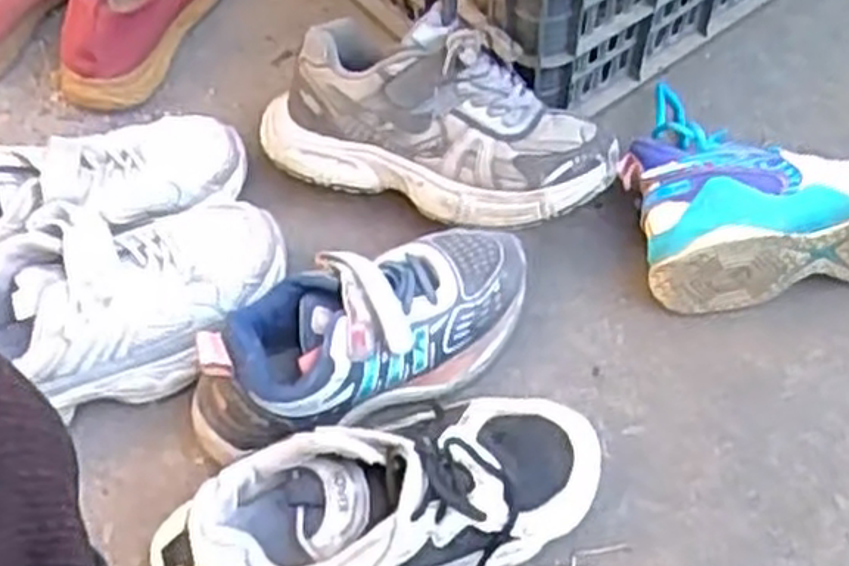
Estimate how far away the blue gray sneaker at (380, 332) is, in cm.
61.8
